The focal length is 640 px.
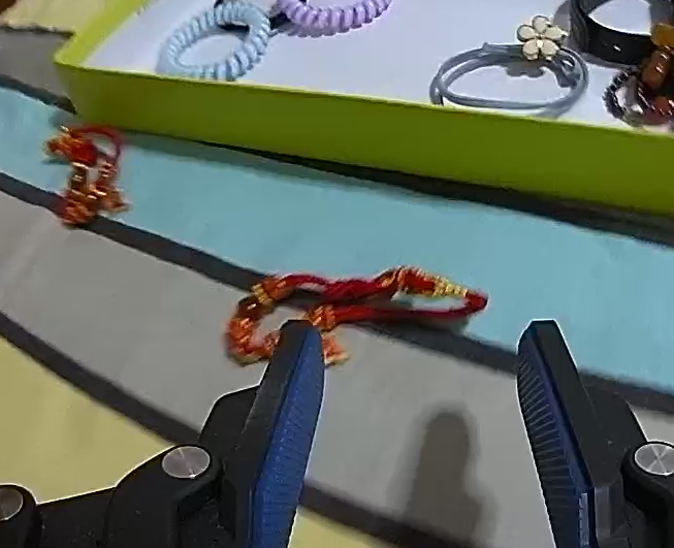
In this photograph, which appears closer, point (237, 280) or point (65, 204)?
point (237, 280)

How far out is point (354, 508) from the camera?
14.5 cm

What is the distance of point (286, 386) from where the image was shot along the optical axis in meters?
0.100

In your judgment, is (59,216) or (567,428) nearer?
(567,428)

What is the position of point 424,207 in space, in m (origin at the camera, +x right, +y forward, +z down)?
(0.027, 0.193, -0.020)

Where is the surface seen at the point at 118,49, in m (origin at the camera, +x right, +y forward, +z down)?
(-0.104, 0.269, -0.100)

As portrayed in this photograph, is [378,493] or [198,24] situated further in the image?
[198,24]

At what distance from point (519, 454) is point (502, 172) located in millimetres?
83

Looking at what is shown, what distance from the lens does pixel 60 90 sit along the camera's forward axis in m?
0.285

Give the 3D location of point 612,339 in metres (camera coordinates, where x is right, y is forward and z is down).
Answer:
(0.071, 0.154, 0.019)

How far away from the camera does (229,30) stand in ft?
0.913

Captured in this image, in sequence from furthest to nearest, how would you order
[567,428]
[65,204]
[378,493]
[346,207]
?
[65,204]
[346,207]
[378,493]
[567,428]

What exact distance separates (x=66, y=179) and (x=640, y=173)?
21.2 centimetres

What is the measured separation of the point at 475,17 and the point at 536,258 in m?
0.127

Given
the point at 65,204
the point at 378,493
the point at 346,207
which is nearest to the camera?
the point at 378,493

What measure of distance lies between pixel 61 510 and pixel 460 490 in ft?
0.304

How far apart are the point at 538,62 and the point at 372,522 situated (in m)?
0.171

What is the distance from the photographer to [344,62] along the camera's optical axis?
0.244 metres

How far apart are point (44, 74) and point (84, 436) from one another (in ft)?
0.694

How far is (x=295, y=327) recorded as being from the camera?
0.378 feet

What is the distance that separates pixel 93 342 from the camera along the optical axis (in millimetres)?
191

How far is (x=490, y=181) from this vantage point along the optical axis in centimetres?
18.7

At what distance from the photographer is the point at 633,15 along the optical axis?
0.227m
